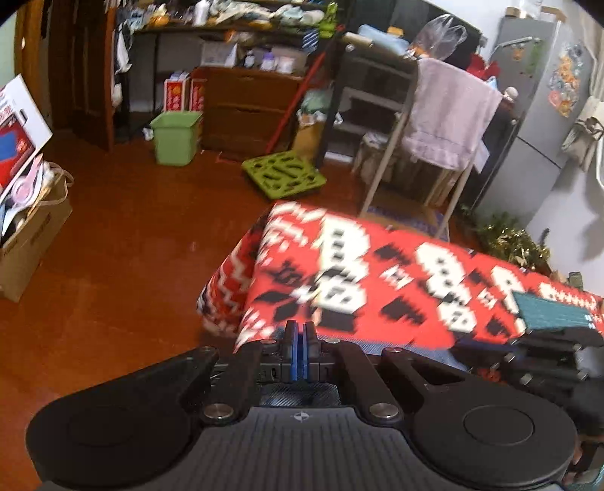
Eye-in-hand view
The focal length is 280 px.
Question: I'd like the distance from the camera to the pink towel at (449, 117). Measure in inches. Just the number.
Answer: 30

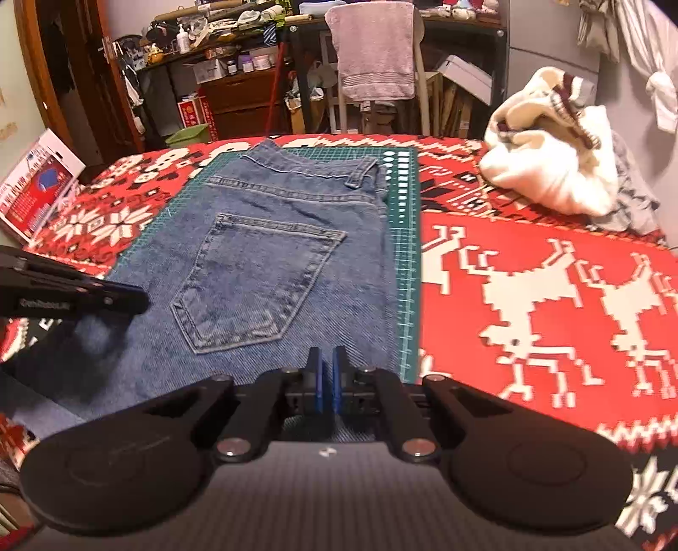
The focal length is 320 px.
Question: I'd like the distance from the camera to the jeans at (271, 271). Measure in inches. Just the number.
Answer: 9

